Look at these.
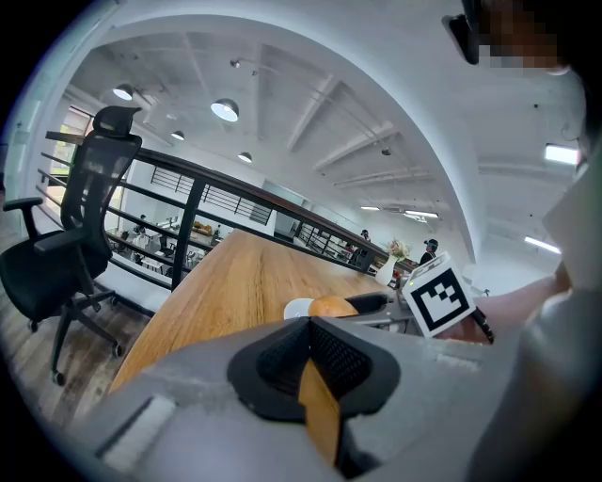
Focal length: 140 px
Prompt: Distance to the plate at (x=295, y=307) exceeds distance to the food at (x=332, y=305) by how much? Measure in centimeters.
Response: ~5 cm

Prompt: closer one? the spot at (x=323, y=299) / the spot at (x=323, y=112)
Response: The spot at (x=323, y=299)

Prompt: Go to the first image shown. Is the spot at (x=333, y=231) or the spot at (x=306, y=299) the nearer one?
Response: The spot at (x=306, y=299)

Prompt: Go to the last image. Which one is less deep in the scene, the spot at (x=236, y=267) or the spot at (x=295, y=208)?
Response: The spot at (x=236, y=267)

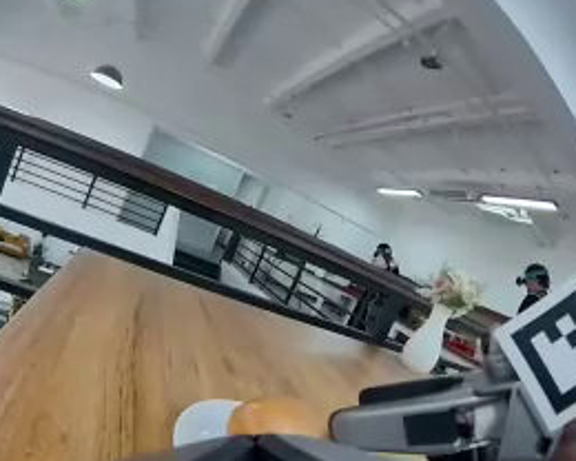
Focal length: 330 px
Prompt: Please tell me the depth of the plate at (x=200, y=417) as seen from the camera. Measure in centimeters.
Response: ~26 cm

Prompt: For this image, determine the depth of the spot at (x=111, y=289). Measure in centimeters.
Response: ~49 cm

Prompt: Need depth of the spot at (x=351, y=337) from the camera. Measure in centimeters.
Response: ~98 cm

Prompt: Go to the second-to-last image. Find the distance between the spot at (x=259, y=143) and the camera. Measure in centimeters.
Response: ~480 cm

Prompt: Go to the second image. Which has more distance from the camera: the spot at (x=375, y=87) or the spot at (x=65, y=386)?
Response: The spot at (x=375, y=87)

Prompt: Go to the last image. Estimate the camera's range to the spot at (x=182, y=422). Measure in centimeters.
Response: ~25 cm

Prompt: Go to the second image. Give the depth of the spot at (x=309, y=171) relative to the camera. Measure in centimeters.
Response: ~627 cm

